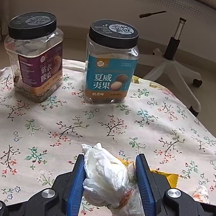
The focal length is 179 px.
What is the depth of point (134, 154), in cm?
31.8
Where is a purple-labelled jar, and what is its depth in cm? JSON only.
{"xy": [36, 55], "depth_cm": 27.8}
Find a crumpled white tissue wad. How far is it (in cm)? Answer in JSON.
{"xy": [109, 182], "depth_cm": 9.9}
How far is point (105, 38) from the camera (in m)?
0.279
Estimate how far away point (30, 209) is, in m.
0.062
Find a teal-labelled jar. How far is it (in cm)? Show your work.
Location: (111, 63)
Endpoints: (87, 60), (137, 63)
Apparent size = √((137 - 87)² + (63 - 60)²) = 50 px
True size ≈ 9.3 cm
Depth = focal length · true size / apparent size = 179 · 9.3 / 50 = 33.3 cm
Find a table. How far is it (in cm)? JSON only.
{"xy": [5, 127], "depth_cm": 30.0}
